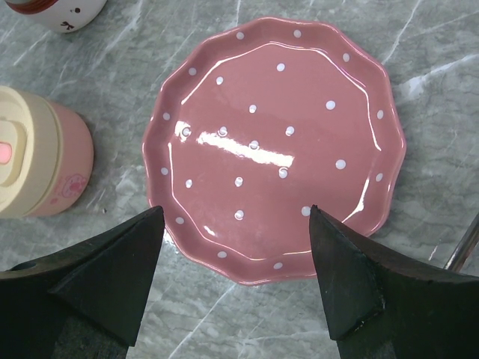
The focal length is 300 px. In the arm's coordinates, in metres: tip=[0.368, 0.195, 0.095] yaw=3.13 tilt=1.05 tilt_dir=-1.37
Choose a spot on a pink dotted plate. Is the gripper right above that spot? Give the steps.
Pink dotted plate: at (275, 123)
Spot straight below the gripper: (273, 215)
Offset right in the picture ≈ 0.003 m
Offset up in the picture ≈ 0.070 m
Picture right, in the arm's axes = (cos(yaw), sin(yaw)) = (cos(3.13), sin(3.13)) = (-1.000, 0.012)
Picture up, in the arm's axes = (-sin(yaw), cos(yaw)) = (-0.012, -1.000)
Move = offset right × picture right + offset up × picture up = 0.003 × (-1.000, 0.012) + 0.070 × (-0.012, -1.000) = (-0.004, -0.070) m
New position = tip + move = (0.368, 0.195) + (-0.004, -0.070) = (0.364, 0.125) m
Distance to move = √((-0.004)² + (-0.070)²) = 0.070 m
Lined up (within 0.02 m)? 0.070 ≥ 0.02, so no
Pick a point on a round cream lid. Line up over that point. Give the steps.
Round cream lid: at (28, 132)
Spot straight below the gripper: (273, 215)
Offset right in the picture ≈ -0.187 m
Offset up in the picture ≈ 0.067 m
Picture right, in the arm's axes = (cos(yaw), sin(yaw)) = (cos(3.13), sin(3.13)) = (-1.000, 0.012)
Picture up, in the arm's axes = (-sin(yaw), cos(yaw)) = (-0.012, -1.000)
Move = offset right × picture right + offset up × picture up = -0.187 × (-1.000, 0.012) + 0.067 × (-0.012, -1.000) = (0.186, -0.069) m
New position = tip + move = (0.368, 0.195) + (0.186, -0.069) = (0.554, 0.126) m
Distance to move = √(0.186² + (-0.069)²) = 0.198 m
Lined up to begin with (within 0.02 m)? 0.198 ≥ 0.02, so no
